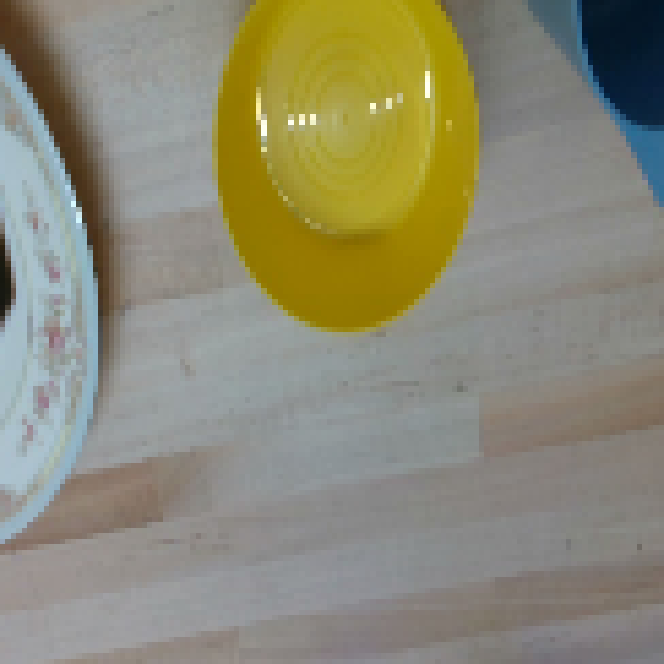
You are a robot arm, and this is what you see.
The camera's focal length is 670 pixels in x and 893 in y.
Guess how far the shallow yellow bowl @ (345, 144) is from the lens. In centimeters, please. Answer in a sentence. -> The shallow yellow bowl @ (345, 144) has a depth from the camera of 32.9 cm.
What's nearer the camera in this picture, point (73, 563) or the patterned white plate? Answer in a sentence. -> Of point (73, 563) and the patterned white plate, the camera is closer to the patterned white plate.
